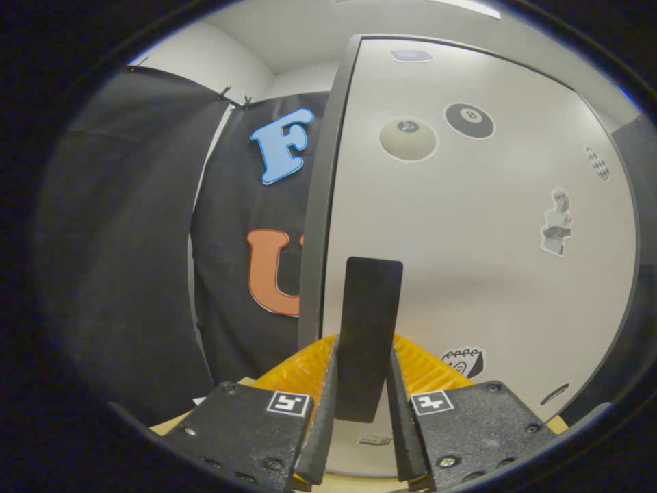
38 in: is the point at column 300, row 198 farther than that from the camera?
Nope.

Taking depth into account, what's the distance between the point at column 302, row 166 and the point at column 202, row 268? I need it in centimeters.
I get 62.3 cm.

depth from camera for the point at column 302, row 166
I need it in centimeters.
Close to 77.6 cm.

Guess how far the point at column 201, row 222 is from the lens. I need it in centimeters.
Close to 82.0 cm.

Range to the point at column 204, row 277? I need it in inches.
The camera is 31.9 in from the point at column 204, row 277.

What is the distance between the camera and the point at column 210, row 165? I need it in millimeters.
That's 838 mm.

